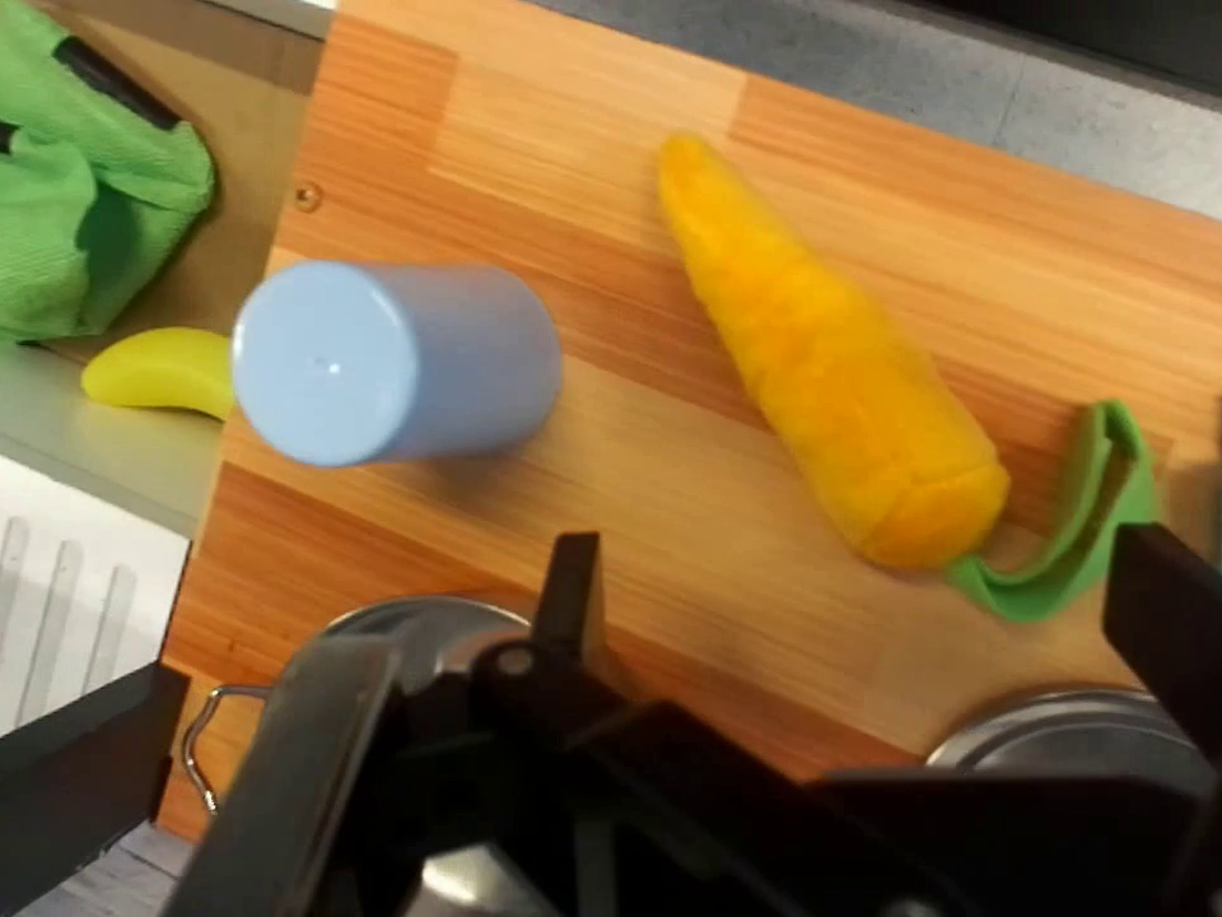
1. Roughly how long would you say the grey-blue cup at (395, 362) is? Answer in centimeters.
7.8 centimeters.
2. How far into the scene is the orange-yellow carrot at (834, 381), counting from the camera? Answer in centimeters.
19.3 centimeters.
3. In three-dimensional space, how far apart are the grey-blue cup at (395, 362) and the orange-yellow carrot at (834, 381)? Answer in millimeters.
87 millimeters.
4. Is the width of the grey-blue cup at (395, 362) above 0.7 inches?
Yes.
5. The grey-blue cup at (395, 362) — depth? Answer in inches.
6.9 inches.
